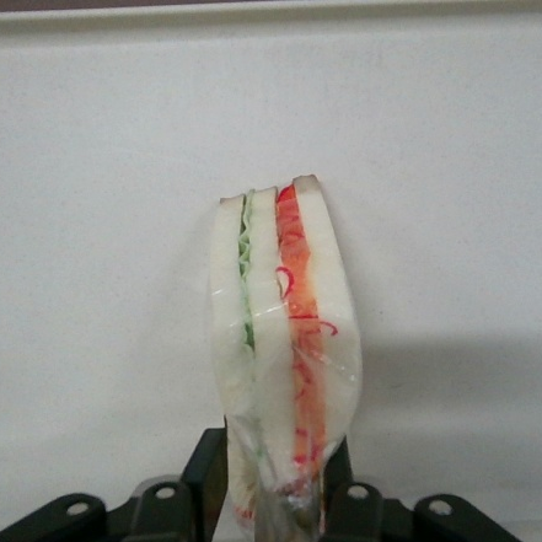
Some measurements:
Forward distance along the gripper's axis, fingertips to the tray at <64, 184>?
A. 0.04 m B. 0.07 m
B
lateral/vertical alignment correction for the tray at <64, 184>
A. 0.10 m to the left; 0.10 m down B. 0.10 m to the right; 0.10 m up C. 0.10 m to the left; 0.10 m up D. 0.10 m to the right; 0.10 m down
C
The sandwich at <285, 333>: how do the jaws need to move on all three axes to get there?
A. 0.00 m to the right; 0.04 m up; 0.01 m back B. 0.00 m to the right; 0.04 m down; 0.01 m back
A
